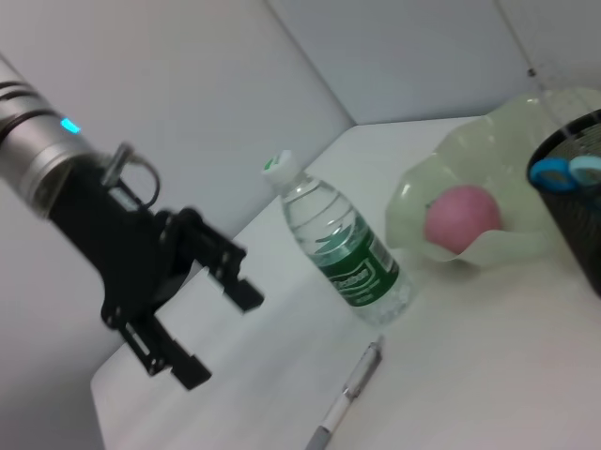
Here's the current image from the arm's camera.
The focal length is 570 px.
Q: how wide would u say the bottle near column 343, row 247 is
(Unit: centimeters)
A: I'd say 6.0 centimeters.
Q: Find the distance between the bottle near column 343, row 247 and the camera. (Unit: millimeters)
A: 479 millimeters or so.
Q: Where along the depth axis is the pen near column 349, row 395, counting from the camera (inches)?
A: 18.2 inches.
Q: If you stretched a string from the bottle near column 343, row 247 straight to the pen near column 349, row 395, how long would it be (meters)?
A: ~0.120 meters
